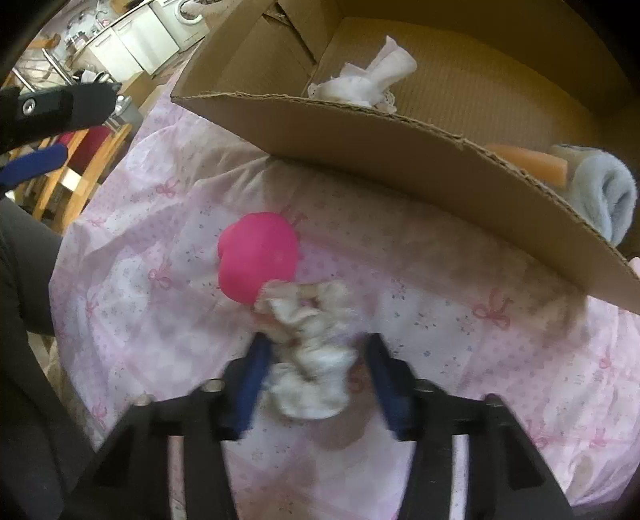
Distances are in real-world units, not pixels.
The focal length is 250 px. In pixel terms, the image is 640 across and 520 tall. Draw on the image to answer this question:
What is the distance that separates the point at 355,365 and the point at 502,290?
0.091m

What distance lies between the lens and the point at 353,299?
0.124 m

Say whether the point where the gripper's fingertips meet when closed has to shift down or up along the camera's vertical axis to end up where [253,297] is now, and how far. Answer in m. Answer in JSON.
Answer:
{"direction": "up", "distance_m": 0.027}

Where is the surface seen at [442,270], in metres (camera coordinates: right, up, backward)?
(0.065, 0.004, -0.118)

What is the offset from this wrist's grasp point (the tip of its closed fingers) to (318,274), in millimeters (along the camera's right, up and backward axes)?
(-1, 38, -1)

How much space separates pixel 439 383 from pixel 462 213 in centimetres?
8.9

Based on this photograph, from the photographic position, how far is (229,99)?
0.226 feet

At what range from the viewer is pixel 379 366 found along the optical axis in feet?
0.301

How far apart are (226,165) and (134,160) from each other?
0.435 feet

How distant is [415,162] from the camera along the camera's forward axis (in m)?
0.076

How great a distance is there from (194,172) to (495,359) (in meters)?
0.231

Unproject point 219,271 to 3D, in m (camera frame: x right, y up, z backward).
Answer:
(-0.045, 0.003, -0.105)

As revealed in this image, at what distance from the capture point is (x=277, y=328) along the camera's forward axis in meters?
0.103

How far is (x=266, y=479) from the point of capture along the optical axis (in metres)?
0.091

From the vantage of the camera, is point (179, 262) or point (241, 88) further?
point (179, 262)

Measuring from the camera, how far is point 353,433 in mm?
103

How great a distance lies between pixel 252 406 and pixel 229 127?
0.135m

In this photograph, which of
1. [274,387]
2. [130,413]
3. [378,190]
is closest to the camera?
[130,413]

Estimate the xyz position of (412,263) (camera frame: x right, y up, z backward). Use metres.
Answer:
(0.049, 0.007, -0.122)

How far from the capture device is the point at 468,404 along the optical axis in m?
0.067

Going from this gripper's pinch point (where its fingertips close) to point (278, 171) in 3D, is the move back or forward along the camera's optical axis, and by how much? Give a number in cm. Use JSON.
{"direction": "forward", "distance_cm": 2.0}

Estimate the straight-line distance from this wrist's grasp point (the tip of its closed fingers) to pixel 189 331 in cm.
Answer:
7.9

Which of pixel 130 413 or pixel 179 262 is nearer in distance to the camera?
pixel 130 413

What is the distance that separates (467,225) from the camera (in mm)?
120

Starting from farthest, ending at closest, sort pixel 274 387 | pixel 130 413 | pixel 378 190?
1. pixel 378 190
2. pixel 274 387
3. pixel 130 413

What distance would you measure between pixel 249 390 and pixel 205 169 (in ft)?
0.503

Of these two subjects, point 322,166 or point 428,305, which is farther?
point 322,166
